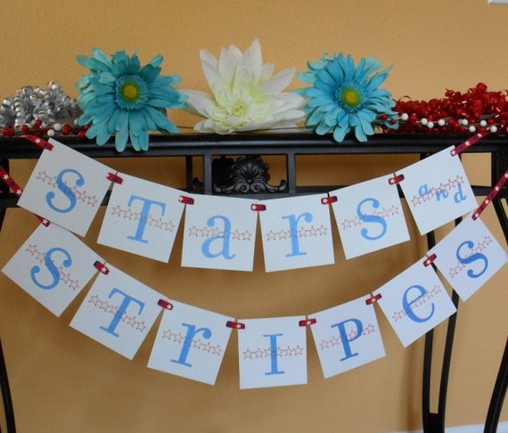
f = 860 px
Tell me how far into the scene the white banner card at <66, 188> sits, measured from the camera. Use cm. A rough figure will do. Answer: 115cm
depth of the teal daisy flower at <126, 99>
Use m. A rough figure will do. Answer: 1.14m
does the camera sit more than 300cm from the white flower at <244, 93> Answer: No
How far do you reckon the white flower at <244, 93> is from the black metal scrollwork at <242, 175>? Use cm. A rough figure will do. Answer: 11cm
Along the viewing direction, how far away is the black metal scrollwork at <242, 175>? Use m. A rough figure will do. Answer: 1.20m
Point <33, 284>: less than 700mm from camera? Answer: No
